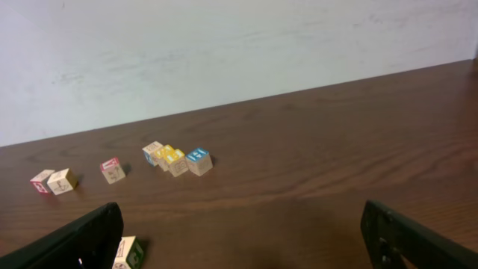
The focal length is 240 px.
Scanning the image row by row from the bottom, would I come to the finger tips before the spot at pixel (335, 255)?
no

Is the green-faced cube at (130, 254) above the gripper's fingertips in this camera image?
no

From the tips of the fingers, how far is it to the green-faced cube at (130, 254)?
around 22.4 cm

